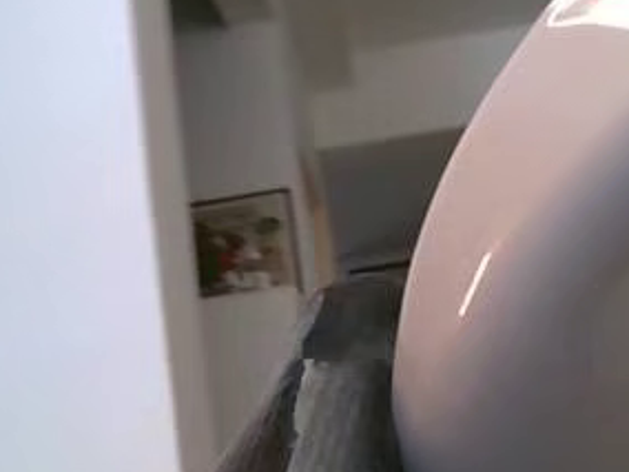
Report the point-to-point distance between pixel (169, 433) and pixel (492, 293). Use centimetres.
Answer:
approximately 79.8 cm
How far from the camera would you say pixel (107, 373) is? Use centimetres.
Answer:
approximately 84.7 cm
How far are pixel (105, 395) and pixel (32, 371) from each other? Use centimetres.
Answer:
approximately 7.8 cm
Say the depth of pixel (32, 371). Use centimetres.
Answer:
approximately 85.8 cm
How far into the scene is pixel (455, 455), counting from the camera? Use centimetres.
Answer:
approximately 5.9 cm
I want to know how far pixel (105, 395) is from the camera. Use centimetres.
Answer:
approximately 84.1 cm
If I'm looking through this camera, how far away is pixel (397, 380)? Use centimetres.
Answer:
approximately 6.4 cm
